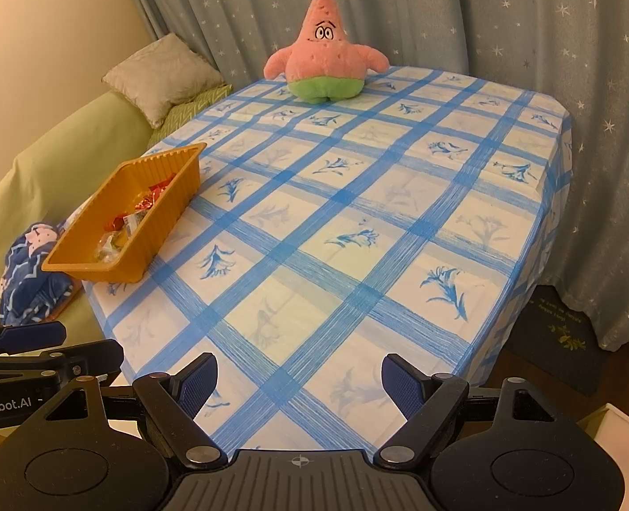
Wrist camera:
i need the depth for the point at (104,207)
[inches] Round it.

20

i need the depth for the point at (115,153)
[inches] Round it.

50

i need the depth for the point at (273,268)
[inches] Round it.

14

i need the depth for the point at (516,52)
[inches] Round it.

23

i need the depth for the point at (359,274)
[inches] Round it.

13

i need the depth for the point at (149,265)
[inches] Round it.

16

